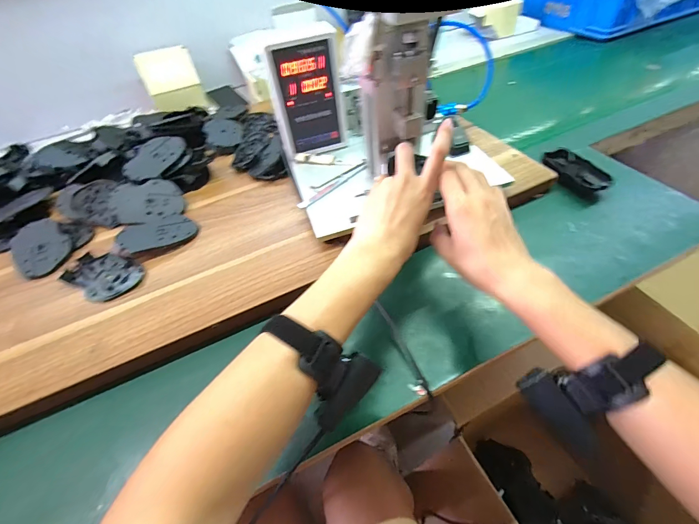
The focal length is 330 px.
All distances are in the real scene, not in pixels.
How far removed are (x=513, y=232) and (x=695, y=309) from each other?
2.612 feet

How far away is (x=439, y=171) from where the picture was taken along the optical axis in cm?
35.1

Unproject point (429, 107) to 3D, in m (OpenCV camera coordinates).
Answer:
(0.140, -0.271, 0.579)

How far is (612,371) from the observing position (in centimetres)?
24.9

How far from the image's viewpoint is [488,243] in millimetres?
318

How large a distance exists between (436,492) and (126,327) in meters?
0.591

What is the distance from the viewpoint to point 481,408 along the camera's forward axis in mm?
638

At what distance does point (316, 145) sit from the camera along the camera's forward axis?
57.9cm

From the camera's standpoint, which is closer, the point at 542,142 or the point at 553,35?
the point at 542,142

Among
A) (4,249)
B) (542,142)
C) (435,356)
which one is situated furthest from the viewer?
(542,142)

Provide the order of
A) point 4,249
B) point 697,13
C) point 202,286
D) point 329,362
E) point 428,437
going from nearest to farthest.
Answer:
point 329,362, point 202,286, point 4,249, point 428,437, point 697,13

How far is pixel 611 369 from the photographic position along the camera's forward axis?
0.250m

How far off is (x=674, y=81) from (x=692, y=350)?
894mm

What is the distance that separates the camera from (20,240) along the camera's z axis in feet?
1.699

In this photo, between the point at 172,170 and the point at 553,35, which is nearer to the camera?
the point at 172,170

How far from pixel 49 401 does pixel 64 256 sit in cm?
24.3

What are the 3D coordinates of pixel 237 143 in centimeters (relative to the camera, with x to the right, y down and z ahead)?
(-23.2, -24.5, 68.1)

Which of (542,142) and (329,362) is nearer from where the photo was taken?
(329,362)

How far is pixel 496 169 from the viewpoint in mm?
513

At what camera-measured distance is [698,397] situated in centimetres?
22.2

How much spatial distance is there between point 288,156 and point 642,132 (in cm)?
70.7

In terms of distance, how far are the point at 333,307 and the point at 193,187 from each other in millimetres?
435

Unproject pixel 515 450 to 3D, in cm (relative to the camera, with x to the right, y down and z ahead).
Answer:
(46.7, 52.9, 92.3)
